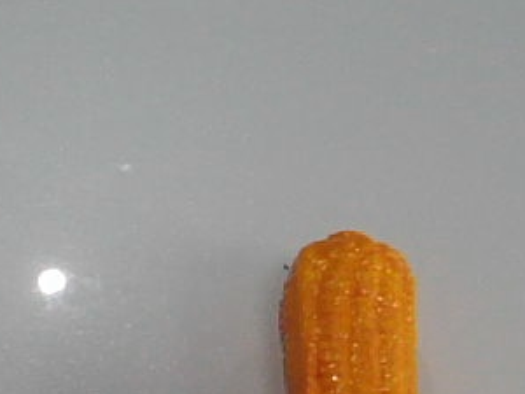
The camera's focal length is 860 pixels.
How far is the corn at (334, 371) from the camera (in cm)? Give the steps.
Actual span ≈ 4.3 cm
Opposite edges: (285, 375), (416, 367)
Span in pixels = √((416 - 285)² + (375 - 367)²) = 131 px
Depth = focal length · actual span / span in pixels = 860 · 4.3 / 131 = 28.2 cm
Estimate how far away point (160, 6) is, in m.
0.426
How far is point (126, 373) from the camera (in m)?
0.335
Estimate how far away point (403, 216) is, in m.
0.358
